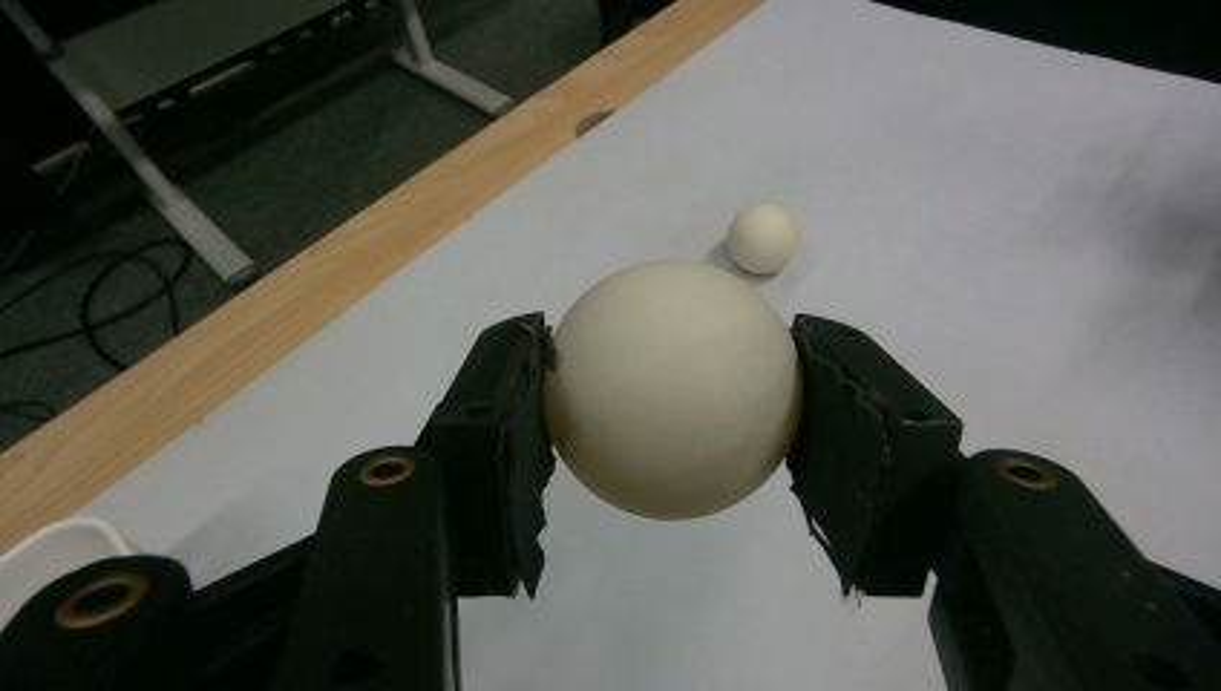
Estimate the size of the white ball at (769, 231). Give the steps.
Real size ≈ 3.7 cm
Edges: (738, 263), (787, 214)
Size in pixels = √((787 − 738)² + (263 − 214)²) = 69 px
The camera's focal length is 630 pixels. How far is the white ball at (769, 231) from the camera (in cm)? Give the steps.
Distance from the camera = focal length × real size ÷ size in pixels = 630 × 3.7 ÷ 69 = 33.8 cm
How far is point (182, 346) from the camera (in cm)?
40.0
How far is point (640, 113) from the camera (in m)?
0.475
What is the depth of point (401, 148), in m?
1.581
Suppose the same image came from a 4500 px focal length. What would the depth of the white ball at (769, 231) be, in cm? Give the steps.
Distance from the camera = focal length × real size ÷ size in pixels = 4500 × 3.7 ÷ 69 = 241.3 cm
